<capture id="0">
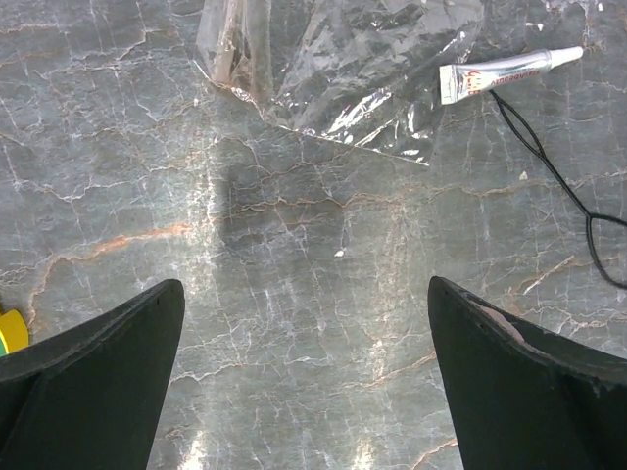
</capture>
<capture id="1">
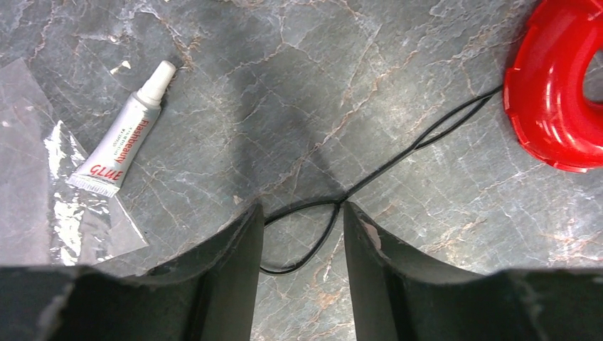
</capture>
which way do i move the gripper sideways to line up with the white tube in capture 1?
Left
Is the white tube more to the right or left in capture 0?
Right
